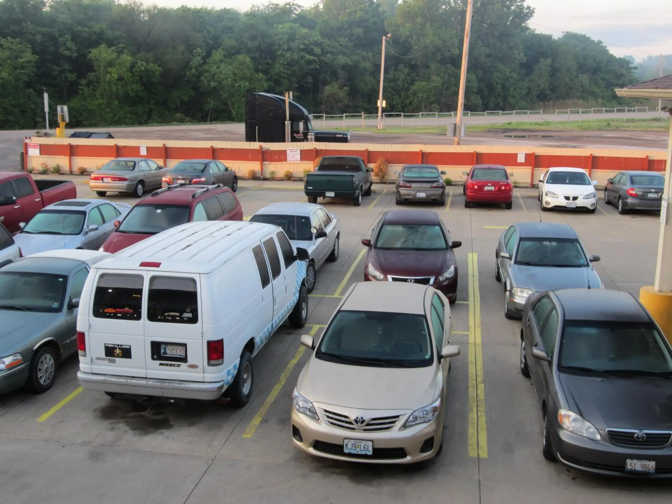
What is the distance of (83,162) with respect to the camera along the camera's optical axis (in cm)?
3066

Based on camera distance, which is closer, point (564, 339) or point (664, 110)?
point (564, 339)

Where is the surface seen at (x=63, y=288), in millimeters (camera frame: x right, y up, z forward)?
(-3994, -540, 9586)

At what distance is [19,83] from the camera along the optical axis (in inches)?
2569

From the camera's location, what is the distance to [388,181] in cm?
2883

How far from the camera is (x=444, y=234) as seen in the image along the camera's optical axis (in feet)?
42.3

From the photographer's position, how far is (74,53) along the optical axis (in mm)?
70875

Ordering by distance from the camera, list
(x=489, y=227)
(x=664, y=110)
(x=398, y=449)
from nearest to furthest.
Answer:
1. (x=398, y=449)
2. (x=664, y=110)
3. (x=489, y=227)

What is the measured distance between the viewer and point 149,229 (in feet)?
42.4

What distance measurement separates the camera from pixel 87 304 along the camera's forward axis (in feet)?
24.6

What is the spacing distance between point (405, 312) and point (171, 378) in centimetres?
283

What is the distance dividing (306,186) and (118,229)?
34.5 ft

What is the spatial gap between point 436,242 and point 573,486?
6724 mm

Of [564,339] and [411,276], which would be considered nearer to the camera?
[564,339]

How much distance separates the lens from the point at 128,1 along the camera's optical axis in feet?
262

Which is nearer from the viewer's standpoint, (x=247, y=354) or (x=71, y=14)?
(x=247, y=354)

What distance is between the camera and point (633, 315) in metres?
7.70

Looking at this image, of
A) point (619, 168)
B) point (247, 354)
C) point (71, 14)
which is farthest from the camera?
point (71, 14)

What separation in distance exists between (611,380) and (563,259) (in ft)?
17.0

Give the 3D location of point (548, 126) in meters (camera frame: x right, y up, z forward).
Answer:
(21.66, 12.83, 66.81)

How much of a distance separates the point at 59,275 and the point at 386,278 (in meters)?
5.34

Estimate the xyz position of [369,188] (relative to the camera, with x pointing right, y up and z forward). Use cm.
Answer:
(132, 249, 2558)

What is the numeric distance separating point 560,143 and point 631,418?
43986mm
